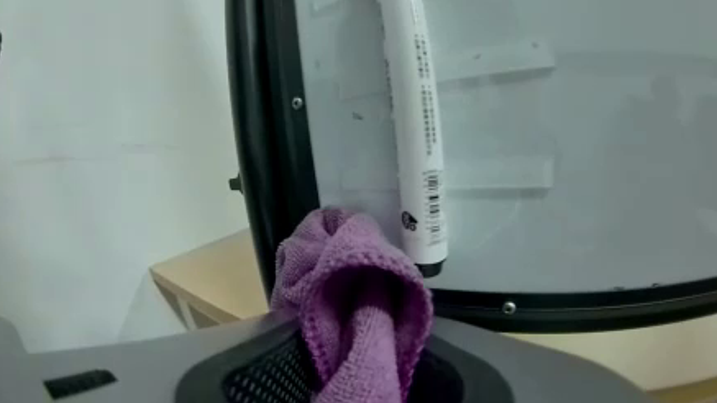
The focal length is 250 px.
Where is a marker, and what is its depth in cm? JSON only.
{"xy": [407, 43], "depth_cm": 7.4}
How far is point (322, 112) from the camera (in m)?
0.103
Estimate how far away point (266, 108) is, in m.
0.113
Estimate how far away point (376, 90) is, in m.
0.090
